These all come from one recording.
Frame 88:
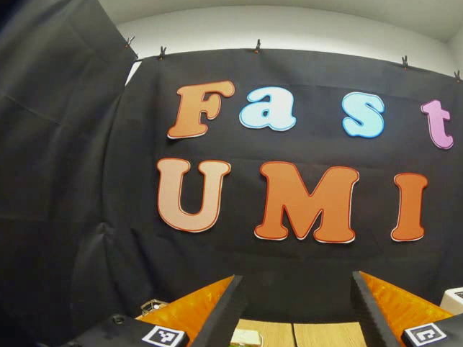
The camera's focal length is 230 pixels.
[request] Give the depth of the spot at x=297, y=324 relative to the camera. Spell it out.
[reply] Twenty-four inches
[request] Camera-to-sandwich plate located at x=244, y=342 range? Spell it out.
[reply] Eighteen inches
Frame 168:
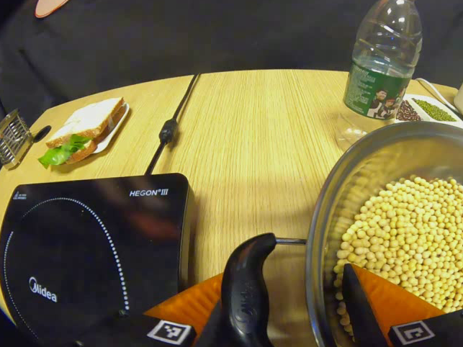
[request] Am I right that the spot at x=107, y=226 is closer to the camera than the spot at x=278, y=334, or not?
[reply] No
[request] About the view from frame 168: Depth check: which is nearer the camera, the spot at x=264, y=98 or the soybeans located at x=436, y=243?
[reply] The soybeans located at x=436, y=243
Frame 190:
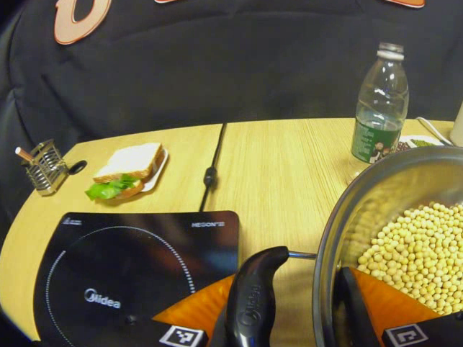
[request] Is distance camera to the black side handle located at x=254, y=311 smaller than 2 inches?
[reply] No
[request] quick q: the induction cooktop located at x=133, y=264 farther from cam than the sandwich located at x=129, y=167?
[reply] No
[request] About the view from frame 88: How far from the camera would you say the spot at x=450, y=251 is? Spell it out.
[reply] Twenty inches
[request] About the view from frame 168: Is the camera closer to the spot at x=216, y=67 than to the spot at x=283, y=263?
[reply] No
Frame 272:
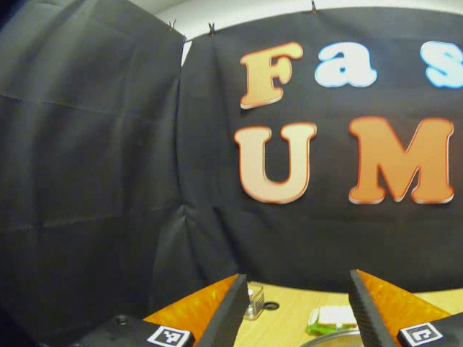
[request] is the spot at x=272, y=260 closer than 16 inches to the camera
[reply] No
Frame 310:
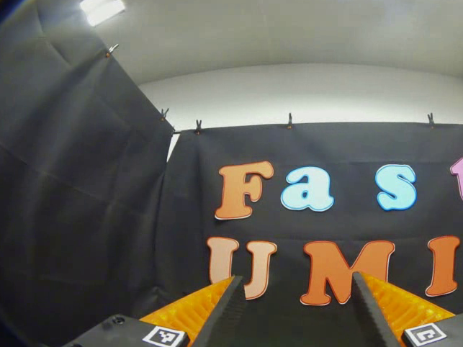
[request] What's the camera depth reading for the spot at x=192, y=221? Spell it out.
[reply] Forty inches
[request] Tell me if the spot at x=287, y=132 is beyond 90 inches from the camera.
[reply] No
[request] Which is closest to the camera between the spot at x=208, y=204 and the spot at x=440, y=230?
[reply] The spot at x=440, y=230
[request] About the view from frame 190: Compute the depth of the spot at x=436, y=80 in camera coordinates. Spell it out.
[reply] Fourteen inches
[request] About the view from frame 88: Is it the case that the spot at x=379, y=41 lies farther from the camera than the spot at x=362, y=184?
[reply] Yes
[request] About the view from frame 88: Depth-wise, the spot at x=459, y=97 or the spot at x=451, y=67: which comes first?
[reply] The spot at x=459, y=97
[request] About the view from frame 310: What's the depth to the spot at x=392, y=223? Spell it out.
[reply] Twenty-six inches
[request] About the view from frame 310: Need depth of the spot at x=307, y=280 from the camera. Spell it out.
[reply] Twenty-eight inches
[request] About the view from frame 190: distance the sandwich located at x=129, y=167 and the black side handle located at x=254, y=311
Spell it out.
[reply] Thirteen inches
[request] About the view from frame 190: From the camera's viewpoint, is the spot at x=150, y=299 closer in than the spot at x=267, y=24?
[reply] Yes
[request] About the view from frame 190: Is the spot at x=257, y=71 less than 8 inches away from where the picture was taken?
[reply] No
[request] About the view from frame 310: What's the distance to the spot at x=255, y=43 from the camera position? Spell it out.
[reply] Seventy-six inches
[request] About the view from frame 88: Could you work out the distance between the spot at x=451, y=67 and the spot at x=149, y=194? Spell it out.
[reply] One hundred seven inches
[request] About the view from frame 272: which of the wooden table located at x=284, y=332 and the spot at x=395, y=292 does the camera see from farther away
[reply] The wooden table located at x=284, y=332
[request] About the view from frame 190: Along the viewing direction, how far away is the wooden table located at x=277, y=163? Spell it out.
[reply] Fifteen inches
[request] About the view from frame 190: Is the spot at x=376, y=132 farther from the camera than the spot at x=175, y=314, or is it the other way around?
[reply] The spot at x=376, y=132
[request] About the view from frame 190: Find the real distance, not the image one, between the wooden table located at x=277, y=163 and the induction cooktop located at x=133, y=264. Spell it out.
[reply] Eleven inches
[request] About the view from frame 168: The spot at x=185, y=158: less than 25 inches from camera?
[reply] Yes
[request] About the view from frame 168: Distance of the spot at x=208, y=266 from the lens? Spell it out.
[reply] Seven inches
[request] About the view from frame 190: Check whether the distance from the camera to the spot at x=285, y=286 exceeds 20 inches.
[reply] No
